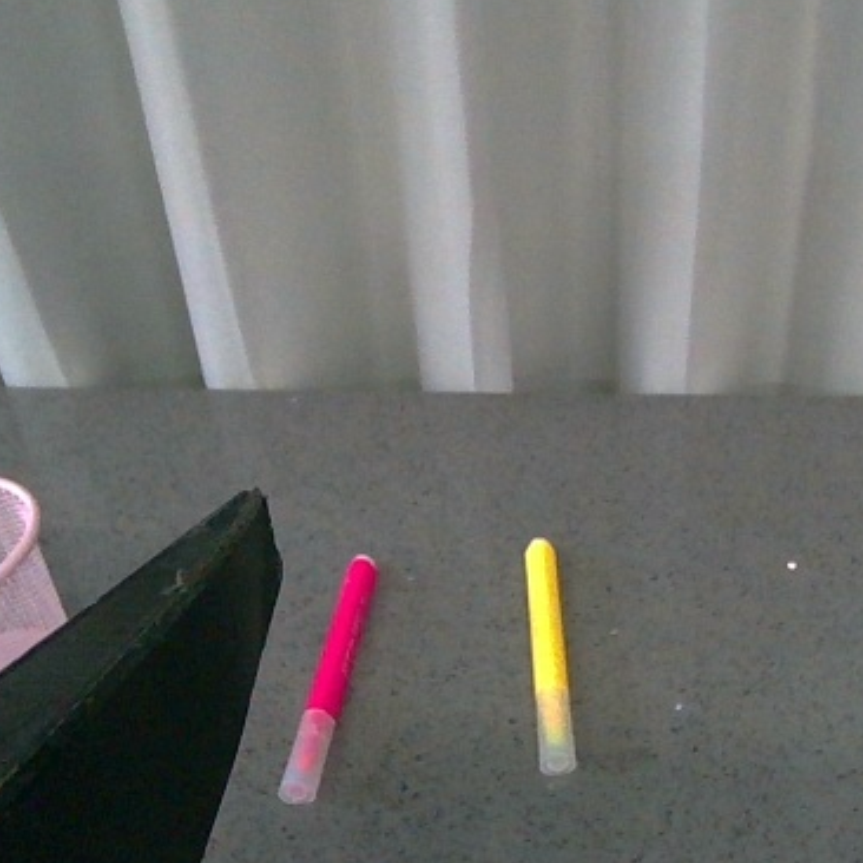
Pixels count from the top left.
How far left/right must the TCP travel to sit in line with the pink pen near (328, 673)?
Roughly 119 mm left.
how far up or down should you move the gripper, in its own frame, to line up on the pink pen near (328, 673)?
It's 288 mm down in the gripper's frame.
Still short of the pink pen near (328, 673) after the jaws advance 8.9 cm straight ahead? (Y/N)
Y
